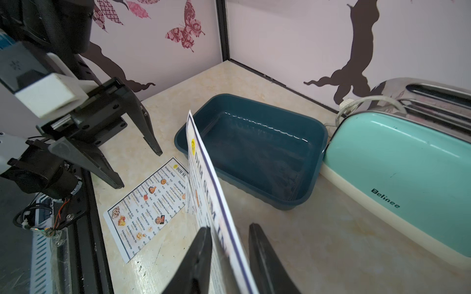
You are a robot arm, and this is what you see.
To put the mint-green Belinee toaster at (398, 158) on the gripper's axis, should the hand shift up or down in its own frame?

down

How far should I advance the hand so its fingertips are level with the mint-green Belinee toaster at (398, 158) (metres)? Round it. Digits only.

0.17

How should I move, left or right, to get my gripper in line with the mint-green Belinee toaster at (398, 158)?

right

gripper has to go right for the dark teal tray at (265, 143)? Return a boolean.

True

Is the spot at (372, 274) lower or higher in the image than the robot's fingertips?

Lower

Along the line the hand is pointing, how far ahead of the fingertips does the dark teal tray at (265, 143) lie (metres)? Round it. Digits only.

0.38

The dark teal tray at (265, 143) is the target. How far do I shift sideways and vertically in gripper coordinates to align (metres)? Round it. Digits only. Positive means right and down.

[0.10, 0.14]

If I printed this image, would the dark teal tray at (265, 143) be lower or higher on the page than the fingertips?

Higher

